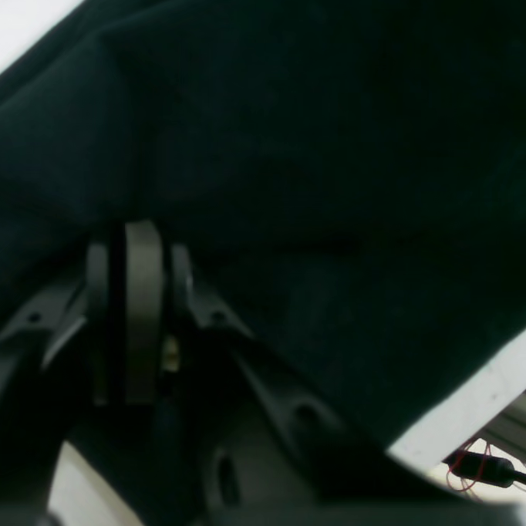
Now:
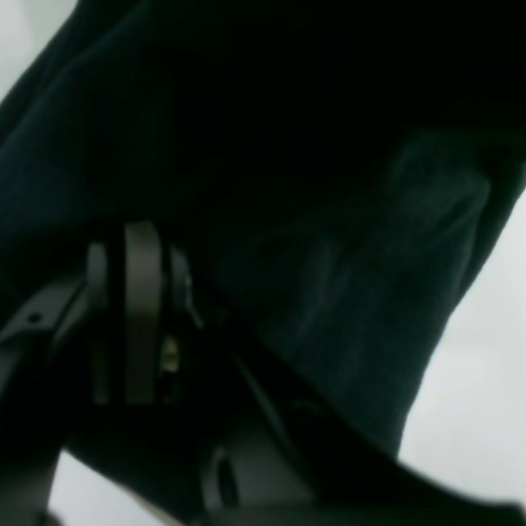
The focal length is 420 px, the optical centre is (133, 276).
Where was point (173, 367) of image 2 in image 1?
on the gripper
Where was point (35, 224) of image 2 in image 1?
moved
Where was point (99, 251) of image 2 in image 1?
on the gripper
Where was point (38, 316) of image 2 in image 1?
on the gripper
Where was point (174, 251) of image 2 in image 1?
on the gripper
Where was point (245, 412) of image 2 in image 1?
on the gripper
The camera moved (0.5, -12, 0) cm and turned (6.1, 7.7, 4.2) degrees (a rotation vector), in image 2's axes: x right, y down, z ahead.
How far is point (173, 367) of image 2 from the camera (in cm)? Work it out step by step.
In image 1: it moves with the camera, so can't triangulate
Depth by eye ≈ 10.0 cm
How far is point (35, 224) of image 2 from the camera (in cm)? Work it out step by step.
In image 1: it moved, so can't triangulate
Depth by eye ≈ 10.7 cm
